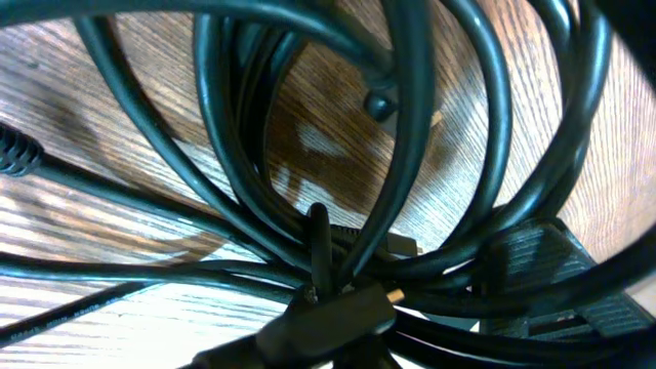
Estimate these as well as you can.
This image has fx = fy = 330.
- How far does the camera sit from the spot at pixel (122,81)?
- 8.0 centimetres
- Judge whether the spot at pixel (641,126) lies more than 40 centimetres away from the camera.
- no
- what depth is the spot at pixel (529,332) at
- 8.4 centimetres
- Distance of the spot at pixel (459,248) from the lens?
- 10.0 centimetres
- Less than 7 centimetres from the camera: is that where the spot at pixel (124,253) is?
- no
